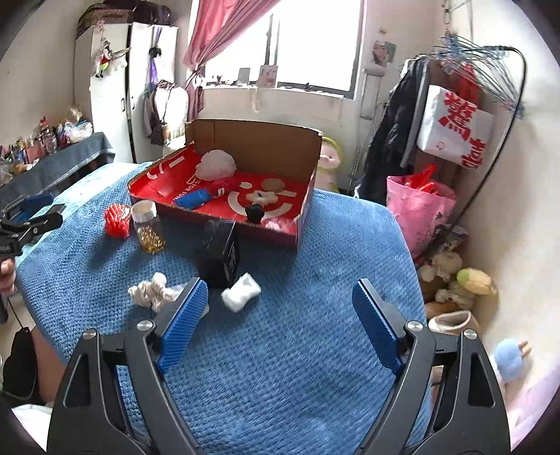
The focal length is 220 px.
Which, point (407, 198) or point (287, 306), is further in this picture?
point (407, 198)

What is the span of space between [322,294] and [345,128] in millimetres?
1783

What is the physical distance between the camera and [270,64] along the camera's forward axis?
5.383ft

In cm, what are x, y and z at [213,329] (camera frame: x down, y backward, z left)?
(12.4, -22.4, 7.6)

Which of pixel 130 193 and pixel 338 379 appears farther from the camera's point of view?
pixel 130 193

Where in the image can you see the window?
(315, 41)

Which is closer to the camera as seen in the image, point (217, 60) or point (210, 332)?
point (210, 332)

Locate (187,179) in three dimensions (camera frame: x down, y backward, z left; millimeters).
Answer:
(-110, -500, 226)

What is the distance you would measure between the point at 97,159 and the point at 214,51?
147.2 cm

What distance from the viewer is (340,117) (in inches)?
65.75

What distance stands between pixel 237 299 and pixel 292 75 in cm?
204.6

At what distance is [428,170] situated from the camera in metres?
0.771

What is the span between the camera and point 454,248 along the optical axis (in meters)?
0.735

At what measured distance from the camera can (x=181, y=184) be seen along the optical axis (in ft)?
1.581

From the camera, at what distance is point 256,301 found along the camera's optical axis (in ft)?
0.862

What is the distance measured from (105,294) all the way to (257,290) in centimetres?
22.8

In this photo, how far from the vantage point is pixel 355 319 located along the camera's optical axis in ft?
0.814

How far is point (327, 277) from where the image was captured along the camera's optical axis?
307 millimetres
